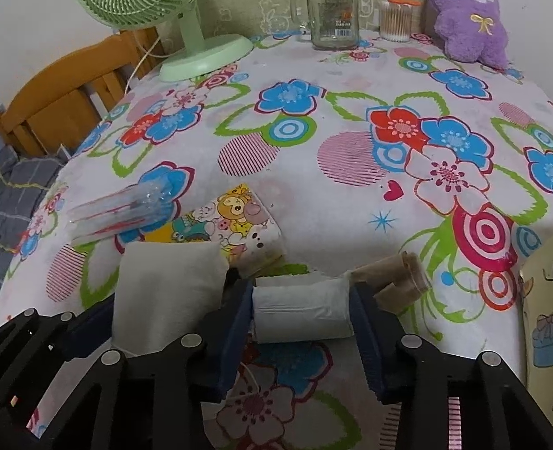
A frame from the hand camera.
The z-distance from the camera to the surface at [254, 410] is 11.3 centimetres.
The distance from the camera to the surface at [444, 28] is 28.1 centimetres.
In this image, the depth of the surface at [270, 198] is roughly 19.0 centimetres.
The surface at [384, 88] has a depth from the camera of 25.6 centimetres.
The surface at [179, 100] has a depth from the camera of 32.3 centimetres.
